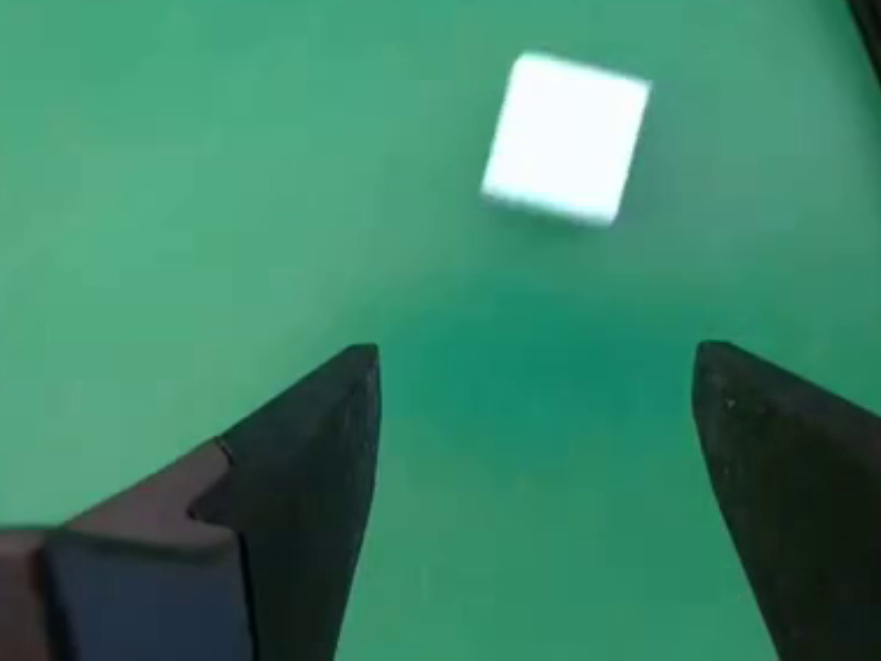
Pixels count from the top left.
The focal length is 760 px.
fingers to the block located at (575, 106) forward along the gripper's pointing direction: 7.7cm.
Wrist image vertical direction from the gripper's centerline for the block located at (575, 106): Up.
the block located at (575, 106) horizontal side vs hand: Right.
